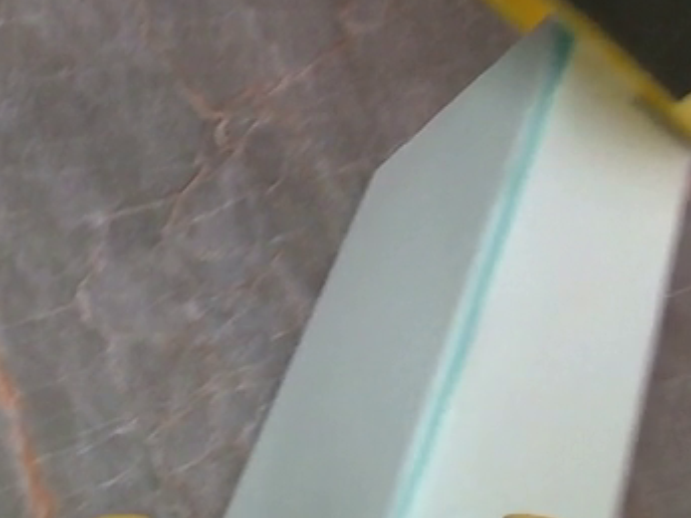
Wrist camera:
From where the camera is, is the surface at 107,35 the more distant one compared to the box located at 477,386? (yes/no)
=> Yes.
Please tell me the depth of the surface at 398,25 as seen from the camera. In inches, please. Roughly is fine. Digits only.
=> 12
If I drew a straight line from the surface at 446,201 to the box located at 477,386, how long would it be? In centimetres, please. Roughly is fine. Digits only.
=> 5
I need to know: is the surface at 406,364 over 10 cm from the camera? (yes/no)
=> Yes.
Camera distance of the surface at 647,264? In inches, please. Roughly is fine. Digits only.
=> 6
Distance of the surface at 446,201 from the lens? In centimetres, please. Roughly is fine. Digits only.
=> 18
